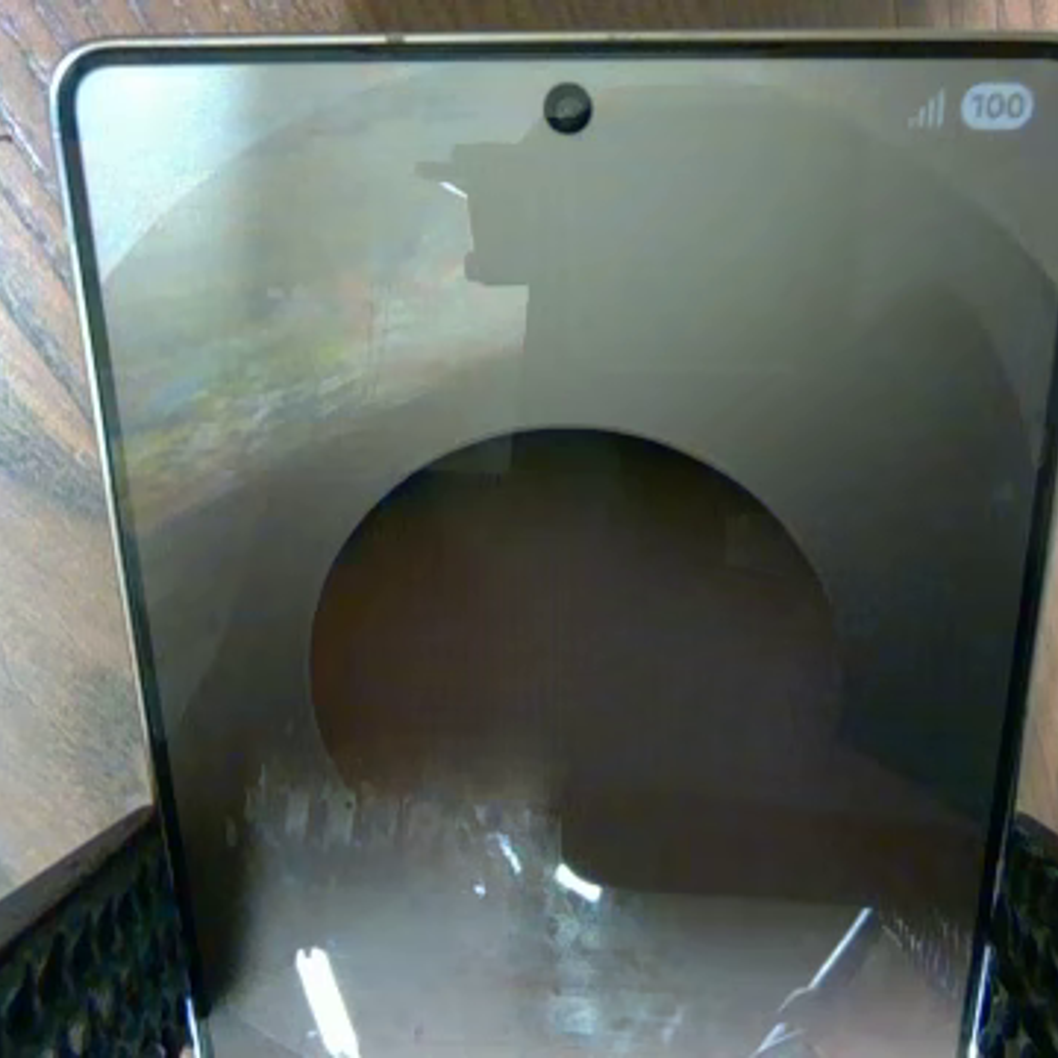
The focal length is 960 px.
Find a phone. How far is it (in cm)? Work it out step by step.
Pixel: (586, 318)
Edge pixels: (119, 546), (1047, 546)
Apparent size = 1047 − 119 = 928 px
True size ≈ 8.2 cm
Depth = focal length × true size ÷ apparent size = 960 × 8.2 ÷ 928 = 8.5 cm
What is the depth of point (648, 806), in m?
0.091
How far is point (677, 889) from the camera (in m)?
0.094
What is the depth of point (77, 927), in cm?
7.6
